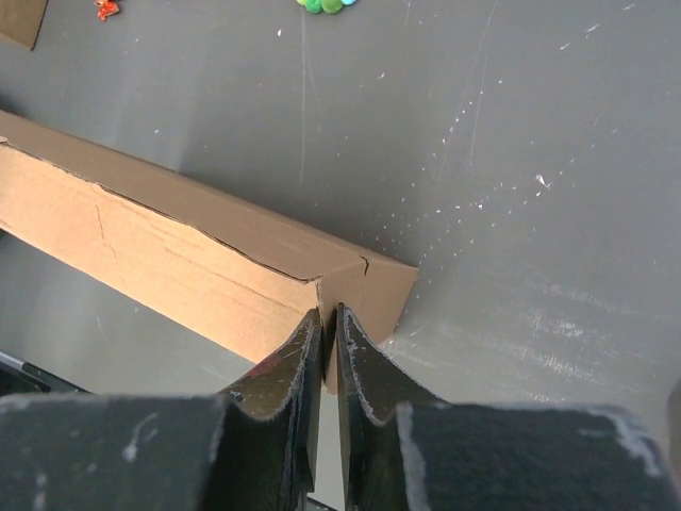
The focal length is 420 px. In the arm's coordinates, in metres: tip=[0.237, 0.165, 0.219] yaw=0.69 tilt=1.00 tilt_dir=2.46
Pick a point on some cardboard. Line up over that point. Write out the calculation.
Cardboard: pixel (230, 268)
Spot straight below the gripper: (390, 309)
Offset right in the image ≈ -0.050 m
Offset up in the image ≈ 0.018 m
Image right, in the arm's axes = (cos(yaw), sin(yaw)) = (cos(0.69), sin(0.69)) = (0.771, 0.637)
Image up, in the arm's axes = (-sin(yaw), cos(yaw)) = (-0.637, 0.771)
Move = offset right × image right + offset up × image up = -0.050 × (0.771, 0.637) + 0.018 × (-0.637, 0.771) = (-0.050, -0.018) m
Target = tip + move = (0.237, 0.165) + (-0.050, -0.018) = (0.187, 0.147) m
Length of the move = √((-0.050)² + (-0.018)²) = 0.053 m
Lined up to begin with (within 0.02 m)? 0.053 ≥ 0.02, so no
